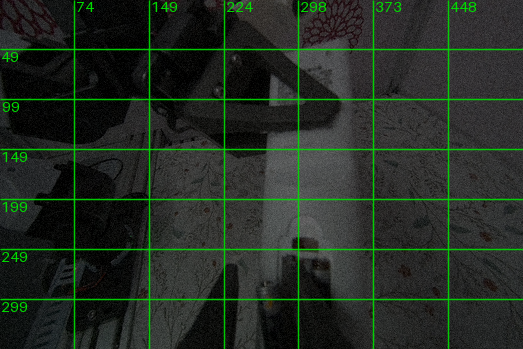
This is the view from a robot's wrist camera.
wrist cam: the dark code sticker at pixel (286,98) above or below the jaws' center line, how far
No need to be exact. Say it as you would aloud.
Sixty millimetres up.
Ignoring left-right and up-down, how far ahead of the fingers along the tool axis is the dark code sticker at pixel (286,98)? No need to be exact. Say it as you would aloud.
Sixty-four millimetres.
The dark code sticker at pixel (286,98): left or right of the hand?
Right.
